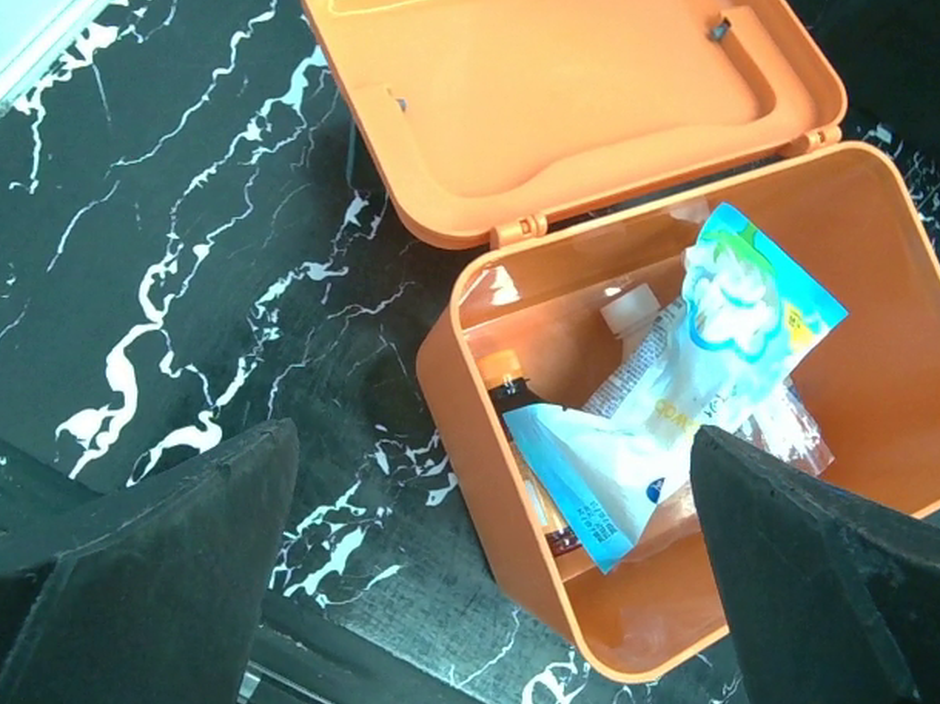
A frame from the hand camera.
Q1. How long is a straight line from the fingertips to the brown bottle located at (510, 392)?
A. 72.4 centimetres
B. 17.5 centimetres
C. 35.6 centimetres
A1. B. 17.5 centimetres

